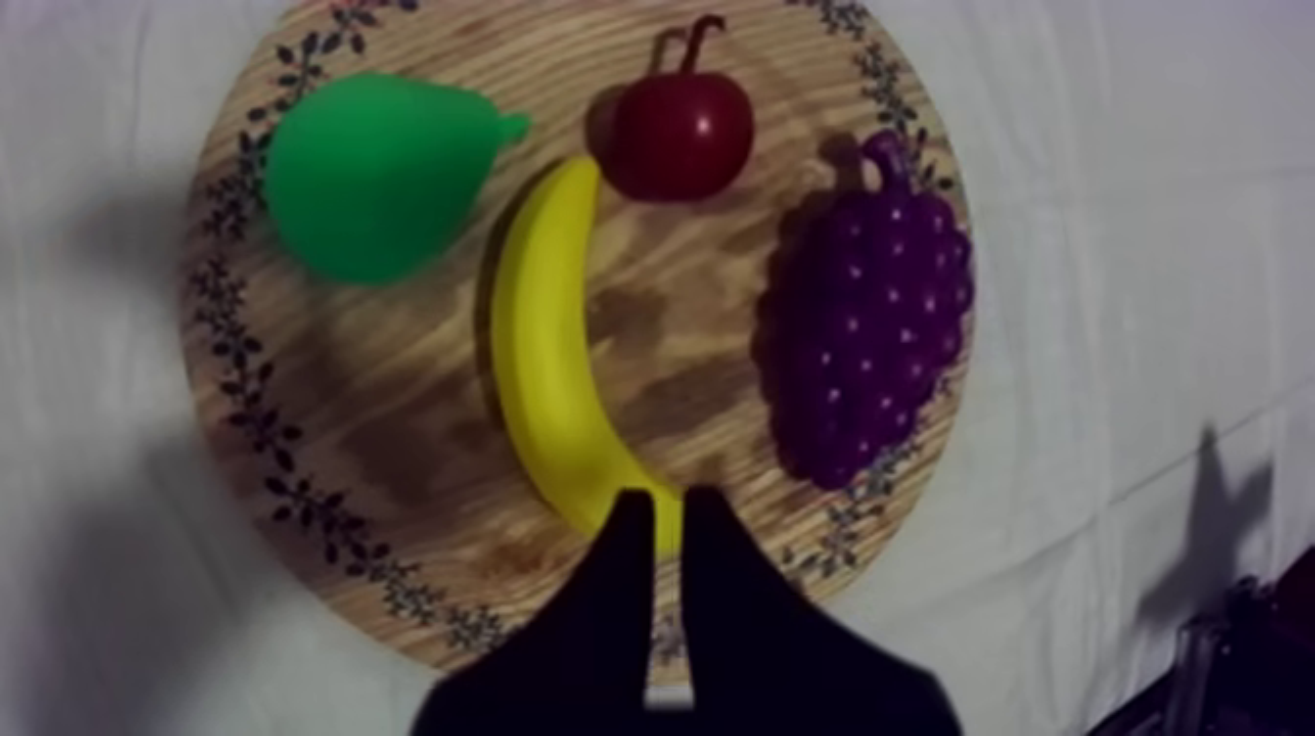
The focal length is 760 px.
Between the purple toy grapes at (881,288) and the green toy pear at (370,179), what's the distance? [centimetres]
Around 17.5 centimeters.
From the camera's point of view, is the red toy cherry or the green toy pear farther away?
The red toy cherry.
